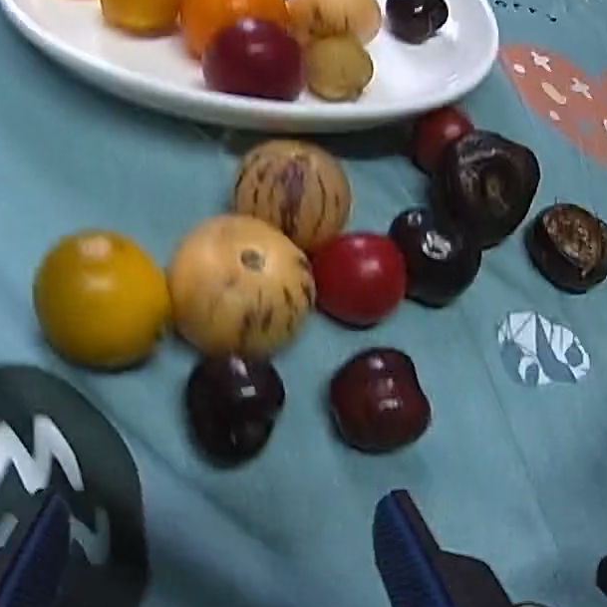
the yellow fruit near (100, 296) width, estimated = 38 millimeters
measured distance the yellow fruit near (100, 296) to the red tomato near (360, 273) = 82 millimeters
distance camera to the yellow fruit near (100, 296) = 162 millimeters
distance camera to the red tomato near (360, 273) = 191 millimeters
